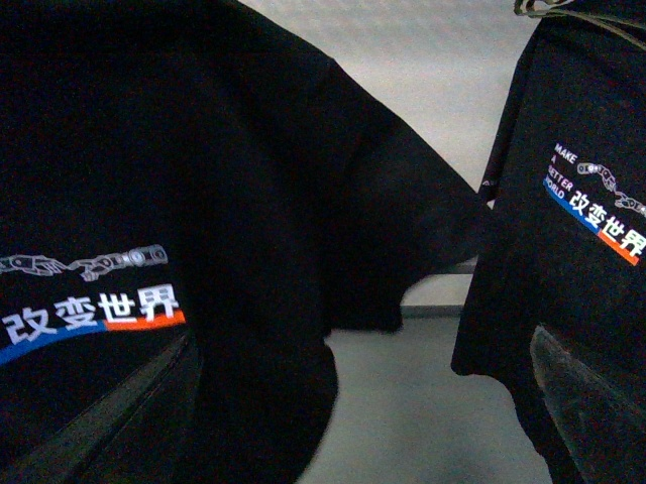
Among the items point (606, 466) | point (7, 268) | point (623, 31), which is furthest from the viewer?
point (623, 31)

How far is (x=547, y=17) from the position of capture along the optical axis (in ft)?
1.911

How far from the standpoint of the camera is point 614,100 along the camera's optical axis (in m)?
0.520

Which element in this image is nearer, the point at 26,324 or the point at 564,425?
the point at 564,425

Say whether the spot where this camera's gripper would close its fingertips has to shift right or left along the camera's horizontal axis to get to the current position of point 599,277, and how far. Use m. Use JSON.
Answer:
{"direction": "right", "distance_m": 0.387}

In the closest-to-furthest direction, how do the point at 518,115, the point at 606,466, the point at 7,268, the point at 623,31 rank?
the point at 606,466 → the point at 7,268 → the point at 623,31 → the point at 518,115

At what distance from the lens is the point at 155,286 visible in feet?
0.986

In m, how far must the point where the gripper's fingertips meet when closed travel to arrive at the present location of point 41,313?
0.303

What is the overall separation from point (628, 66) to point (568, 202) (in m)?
0.197

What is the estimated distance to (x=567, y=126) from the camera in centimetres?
60.0

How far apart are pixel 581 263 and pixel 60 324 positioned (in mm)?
664

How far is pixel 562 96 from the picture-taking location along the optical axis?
600mm

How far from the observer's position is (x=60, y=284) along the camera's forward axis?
0.968 feet

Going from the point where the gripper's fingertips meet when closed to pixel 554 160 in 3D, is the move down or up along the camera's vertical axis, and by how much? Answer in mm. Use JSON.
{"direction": "up", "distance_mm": 159}

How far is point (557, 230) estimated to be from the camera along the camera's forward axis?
2.109 feet

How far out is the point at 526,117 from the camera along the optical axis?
64.3 centimetres

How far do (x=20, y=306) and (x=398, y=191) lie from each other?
0.946 feet

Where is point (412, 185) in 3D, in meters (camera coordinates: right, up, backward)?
(0.057, 0.040, -0.257)

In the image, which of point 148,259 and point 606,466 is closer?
point 606,466

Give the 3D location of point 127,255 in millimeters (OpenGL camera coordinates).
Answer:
(-141, -6, -288)

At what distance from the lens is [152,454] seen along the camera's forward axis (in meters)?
0.080

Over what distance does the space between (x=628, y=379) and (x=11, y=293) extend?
358 mm

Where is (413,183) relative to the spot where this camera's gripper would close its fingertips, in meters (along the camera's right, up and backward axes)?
(0.050, 0.063, -0.157)

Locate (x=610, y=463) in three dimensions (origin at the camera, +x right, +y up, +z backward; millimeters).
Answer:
(55, -42, -77)

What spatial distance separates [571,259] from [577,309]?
7.7cm

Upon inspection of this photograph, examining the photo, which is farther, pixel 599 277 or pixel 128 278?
pixel 599 277
